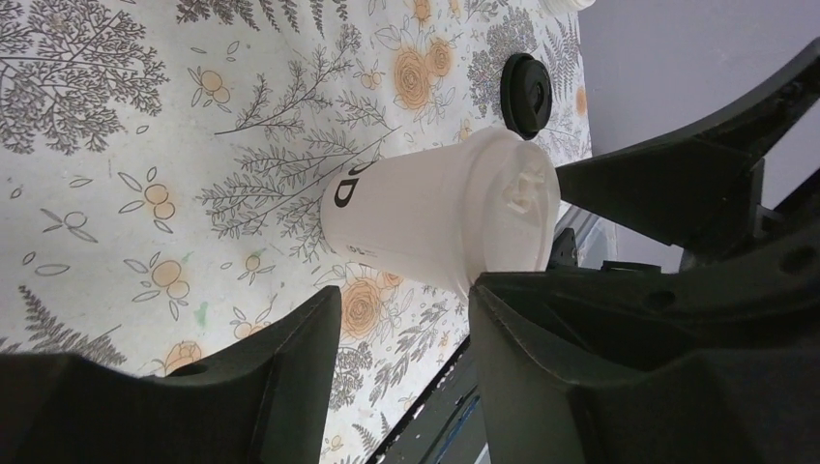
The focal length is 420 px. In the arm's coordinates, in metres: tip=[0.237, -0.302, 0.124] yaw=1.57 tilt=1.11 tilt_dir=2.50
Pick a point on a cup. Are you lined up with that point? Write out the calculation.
Cup: pixel (439, 215)
Where the gripper would land if lowered vertically: (244, 261)
Error right in the image ≈ 0.034 m
Error up in the image ≈ 0.026 m
Image right, in the arm's axes = (cos(yaw), sin(yaw)) = (cos(1.57), sin(1.57)) = (0.001, 1.000)
Image up, in the arm's axes = (-sin(yaw), cos(yaw)) = (-1.000, 0.001)
Move = error right × image right + error up × image up = 0.034 × (0.001, 1.000) + 0.026 × (-1.000, 0.001) = (-0.026, 0.034) m
Goal = tip + move = (0.237, -0.302) + (-0.026, 0.034) = (0.211, -0.268) m
Distance to move = √((-0.026)² + 0.034²) = 0.043 m
Lined up (within 0.02 m)? 0.043 ≥ 0.02, so no
